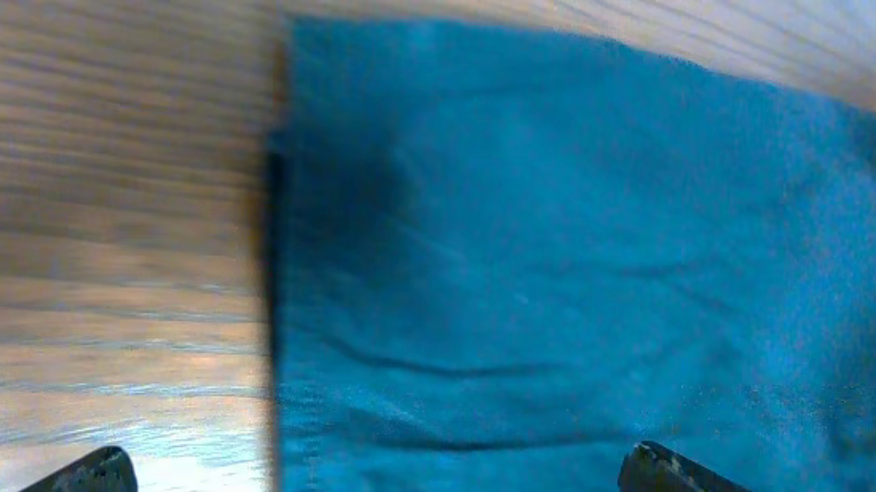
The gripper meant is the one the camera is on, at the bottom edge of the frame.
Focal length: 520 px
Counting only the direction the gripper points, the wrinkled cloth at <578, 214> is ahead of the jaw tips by 17.0 cm.
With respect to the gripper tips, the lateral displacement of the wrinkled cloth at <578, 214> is 9.7 cm to the right.
